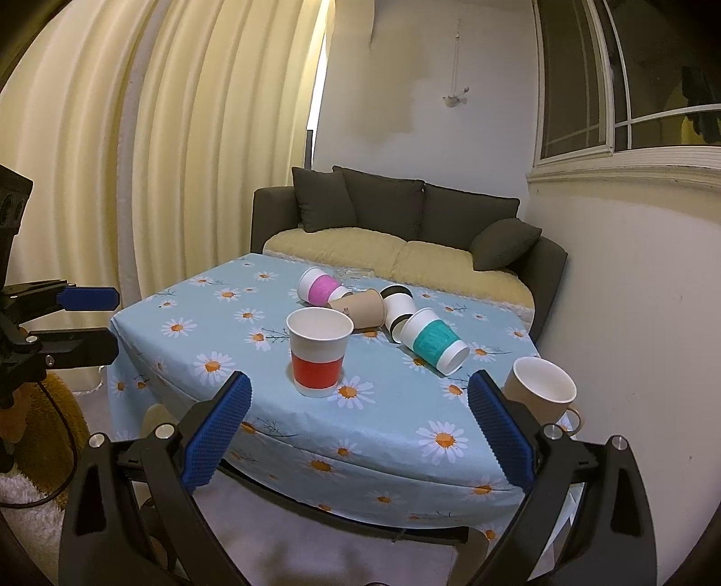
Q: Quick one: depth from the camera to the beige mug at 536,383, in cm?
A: Approximately 29.3cm.
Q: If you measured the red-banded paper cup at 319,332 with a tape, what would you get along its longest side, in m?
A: Approximately 0.106m.
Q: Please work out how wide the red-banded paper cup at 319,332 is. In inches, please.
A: Approximately 2.4in.
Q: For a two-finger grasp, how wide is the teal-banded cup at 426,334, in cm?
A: Approximately 6.0cm.
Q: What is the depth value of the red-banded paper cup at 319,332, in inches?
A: Approximately 11.6in.
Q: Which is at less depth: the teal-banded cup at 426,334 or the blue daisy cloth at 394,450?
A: The blue daisy cloth.
